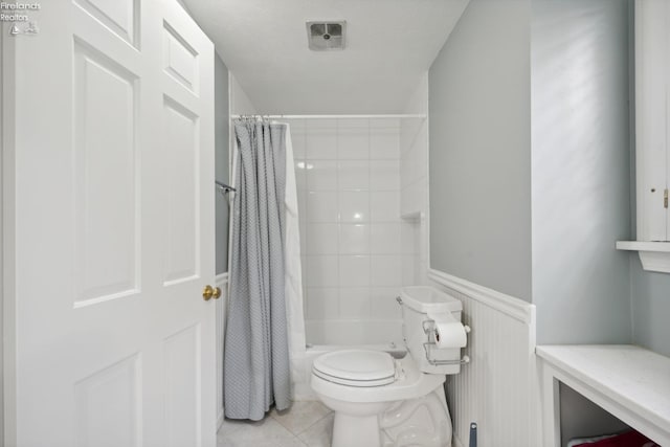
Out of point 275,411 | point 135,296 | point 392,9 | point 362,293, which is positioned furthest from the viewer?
point 362,293

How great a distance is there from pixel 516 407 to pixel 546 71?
3.78ft

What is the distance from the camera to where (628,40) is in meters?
1.09

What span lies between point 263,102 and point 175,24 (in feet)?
5.27

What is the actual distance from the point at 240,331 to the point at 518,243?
1.62 metres

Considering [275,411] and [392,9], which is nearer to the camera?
[392,9]

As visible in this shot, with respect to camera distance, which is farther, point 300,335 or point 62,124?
point 300,335

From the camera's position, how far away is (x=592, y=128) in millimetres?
1090

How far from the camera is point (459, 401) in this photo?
1.69m

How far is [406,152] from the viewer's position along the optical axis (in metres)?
2.80

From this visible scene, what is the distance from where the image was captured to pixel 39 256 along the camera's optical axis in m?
0.65

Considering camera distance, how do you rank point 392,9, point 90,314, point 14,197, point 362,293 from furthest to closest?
point 362,293 > point 392,9 > point 90,314 > point 14,197

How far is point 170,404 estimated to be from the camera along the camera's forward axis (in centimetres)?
108

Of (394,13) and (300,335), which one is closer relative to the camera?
(394,13)

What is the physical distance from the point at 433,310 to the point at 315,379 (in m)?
0.69

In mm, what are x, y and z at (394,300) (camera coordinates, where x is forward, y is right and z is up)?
(3100, 556, -728)

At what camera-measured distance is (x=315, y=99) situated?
265 cm

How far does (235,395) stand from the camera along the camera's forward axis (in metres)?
1.97

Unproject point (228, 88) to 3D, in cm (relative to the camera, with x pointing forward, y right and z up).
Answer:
(216, -70, 88)

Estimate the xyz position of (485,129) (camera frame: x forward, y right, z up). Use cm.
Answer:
(138, 63, 39)

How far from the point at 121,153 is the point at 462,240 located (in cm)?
143

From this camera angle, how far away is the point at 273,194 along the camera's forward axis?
6.87 feet

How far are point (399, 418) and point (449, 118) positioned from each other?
158cm
